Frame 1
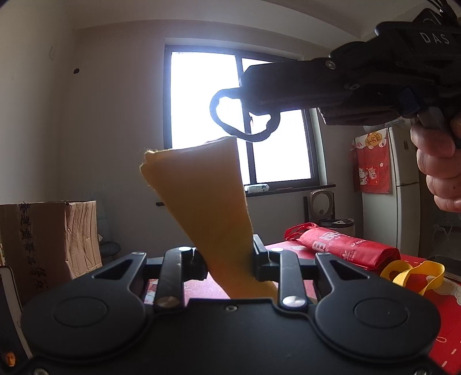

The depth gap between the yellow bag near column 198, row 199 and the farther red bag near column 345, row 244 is 42 cm.
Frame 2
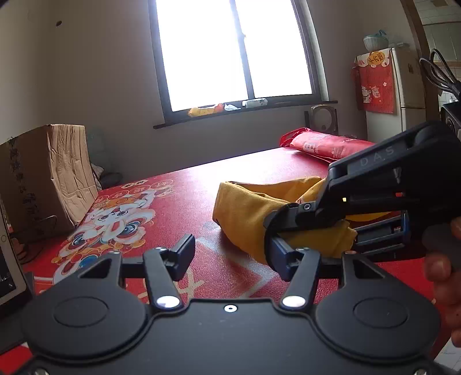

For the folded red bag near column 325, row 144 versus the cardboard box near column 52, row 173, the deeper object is the folded red bag.
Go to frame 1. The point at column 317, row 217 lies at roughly 182 cm from the camera.
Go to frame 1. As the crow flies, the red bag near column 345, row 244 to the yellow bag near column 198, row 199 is 56 cm.
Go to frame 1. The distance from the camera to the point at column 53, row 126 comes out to 112 cm.
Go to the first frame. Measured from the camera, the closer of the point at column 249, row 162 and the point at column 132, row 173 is the point at column 132, row 173.
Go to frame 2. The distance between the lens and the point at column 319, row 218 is 13 cm.
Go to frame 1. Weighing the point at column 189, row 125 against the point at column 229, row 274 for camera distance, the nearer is the point at column 229, row 274.
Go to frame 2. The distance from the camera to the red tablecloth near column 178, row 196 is 51 cm.
